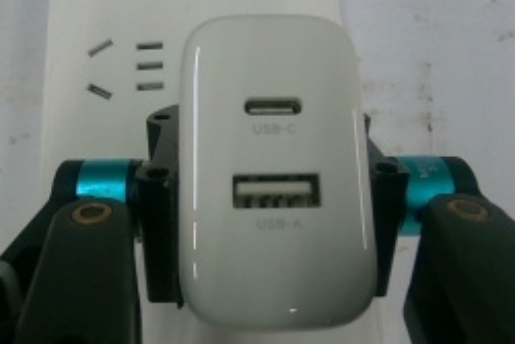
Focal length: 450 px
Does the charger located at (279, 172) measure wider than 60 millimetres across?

No

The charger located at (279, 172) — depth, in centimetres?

7.7 centimetres

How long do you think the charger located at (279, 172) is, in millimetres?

56 millimetres

